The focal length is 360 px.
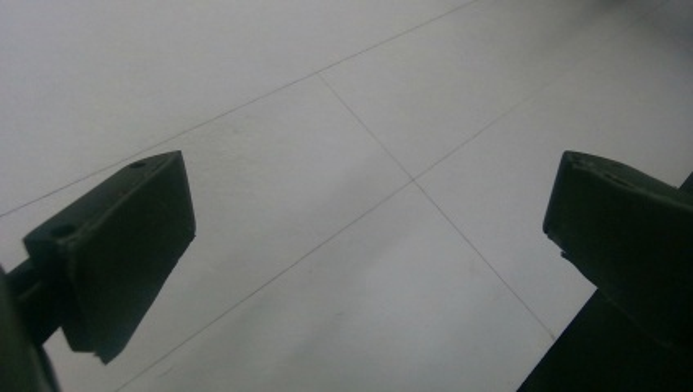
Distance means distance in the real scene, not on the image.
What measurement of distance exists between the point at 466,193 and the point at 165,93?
0.591 ft

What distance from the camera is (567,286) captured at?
0.191 m

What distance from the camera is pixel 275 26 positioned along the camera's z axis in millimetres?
236

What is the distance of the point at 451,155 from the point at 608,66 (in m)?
0.179

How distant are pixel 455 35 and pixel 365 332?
22.2 cm

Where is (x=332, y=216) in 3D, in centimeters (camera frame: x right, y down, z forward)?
(-0.7, 1.0, 18.4)

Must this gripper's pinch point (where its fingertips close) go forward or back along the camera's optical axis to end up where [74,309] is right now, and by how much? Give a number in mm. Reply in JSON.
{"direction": "back", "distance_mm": 52}

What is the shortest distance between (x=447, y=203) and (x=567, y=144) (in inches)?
4.17

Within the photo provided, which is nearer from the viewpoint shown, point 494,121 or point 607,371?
point 607,371

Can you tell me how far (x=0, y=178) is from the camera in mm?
162

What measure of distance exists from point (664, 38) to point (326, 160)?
33.6 cm

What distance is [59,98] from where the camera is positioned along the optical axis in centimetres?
18.5

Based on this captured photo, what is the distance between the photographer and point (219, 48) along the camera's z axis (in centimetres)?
22.0

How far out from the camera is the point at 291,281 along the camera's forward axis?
16.6 cm

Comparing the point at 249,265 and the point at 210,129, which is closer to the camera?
the point at 249,265

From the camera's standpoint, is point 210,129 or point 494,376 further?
point 210,129

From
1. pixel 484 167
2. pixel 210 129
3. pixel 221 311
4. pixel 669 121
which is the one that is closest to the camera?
pixel 221 311

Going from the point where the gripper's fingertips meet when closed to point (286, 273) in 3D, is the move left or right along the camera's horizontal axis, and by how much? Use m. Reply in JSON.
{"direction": "left", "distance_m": 0.033}

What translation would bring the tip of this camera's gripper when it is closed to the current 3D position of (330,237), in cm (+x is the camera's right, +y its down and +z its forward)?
(-1.3, 2.5, 7.1)

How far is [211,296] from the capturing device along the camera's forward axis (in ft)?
0.516

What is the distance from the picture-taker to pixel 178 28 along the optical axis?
221 mm

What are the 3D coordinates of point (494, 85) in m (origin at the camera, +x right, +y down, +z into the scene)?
(0.104, -0.078, 0.248)

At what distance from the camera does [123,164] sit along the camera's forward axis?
0.176m

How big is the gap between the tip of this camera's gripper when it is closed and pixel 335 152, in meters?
0.097

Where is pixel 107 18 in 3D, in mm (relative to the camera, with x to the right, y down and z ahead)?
(-146, -108, 214)

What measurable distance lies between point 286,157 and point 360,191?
44 mm

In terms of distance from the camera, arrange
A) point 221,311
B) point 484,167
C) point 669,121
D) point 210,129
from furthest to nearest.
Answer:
1. point 669,121
2. point 484,167
3. point 210,129
4. point 221,311
